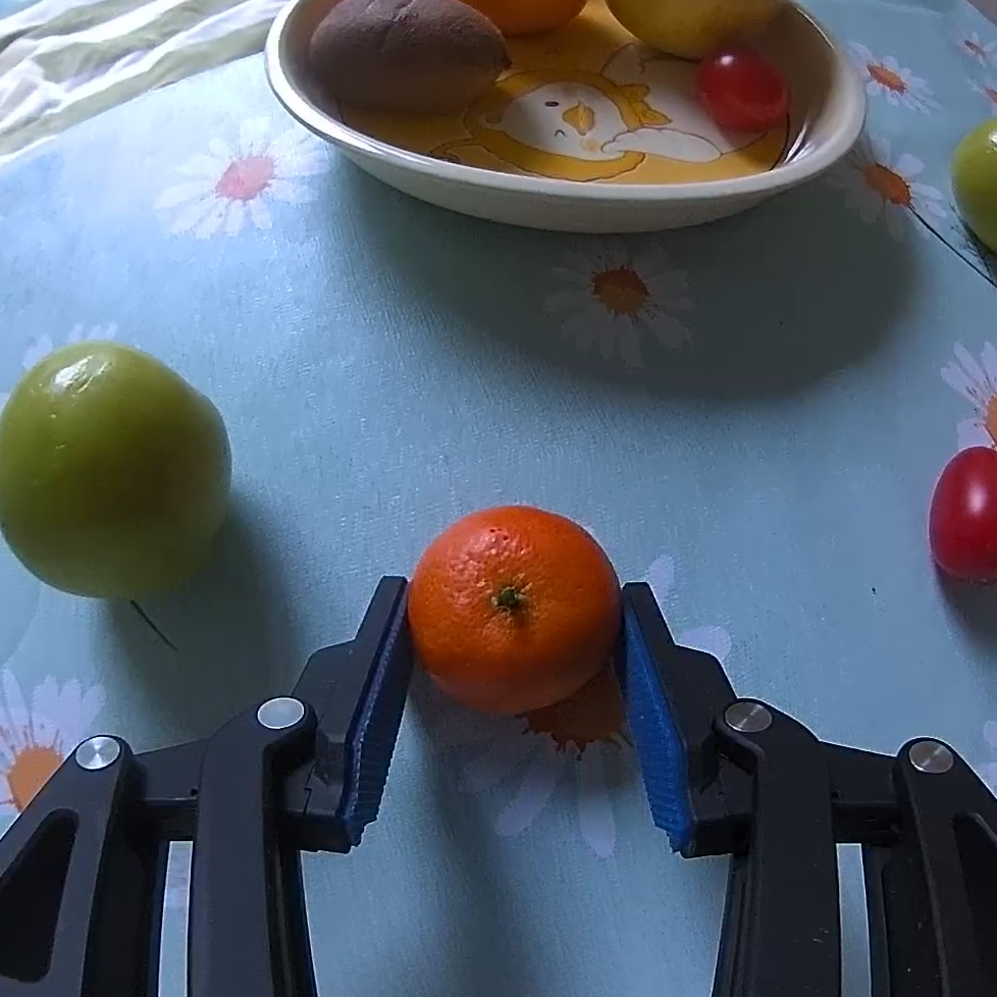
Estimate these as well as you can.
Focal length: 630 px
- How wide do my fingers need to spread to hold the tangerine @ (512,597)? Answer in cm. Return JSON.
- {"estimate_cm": 3.7}
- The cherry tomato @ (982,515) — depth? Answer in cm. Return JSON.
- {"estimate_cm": 11.3}
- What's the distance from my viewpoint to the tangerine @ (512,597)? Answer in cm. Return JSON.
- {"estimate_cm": 9.8}
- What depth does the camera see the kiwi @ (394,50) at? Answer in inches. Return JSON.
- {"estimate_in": 6.0}
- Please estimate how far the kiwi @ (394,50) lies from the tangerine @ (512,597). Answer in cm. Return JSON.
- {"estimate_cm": 15.1}
